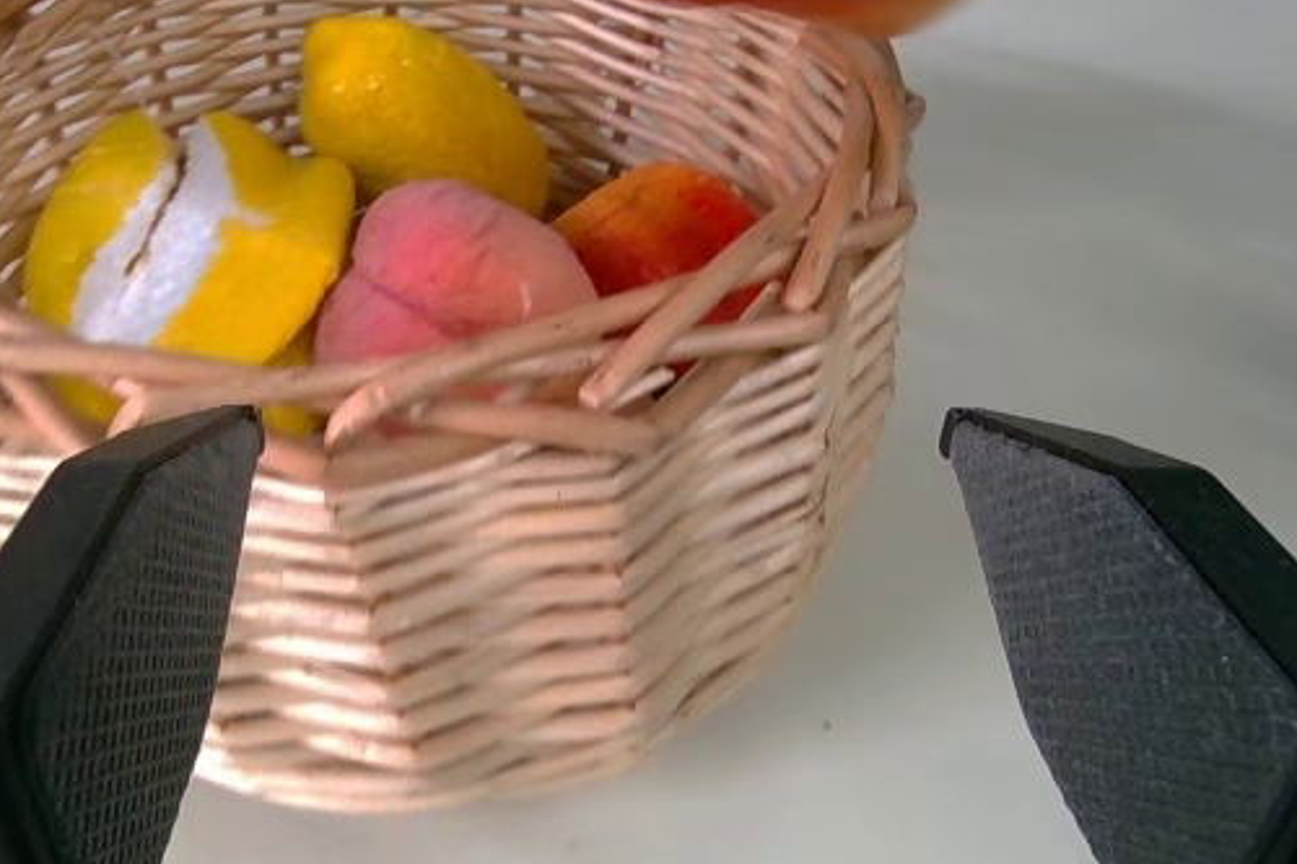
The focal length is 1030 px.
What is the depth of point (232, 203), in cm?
22.4
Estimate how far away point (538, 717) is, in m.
0.17
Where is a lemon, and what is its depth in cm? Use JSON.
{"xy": [398, 99], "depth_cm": 25.2}
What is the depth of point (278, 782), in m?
0.17
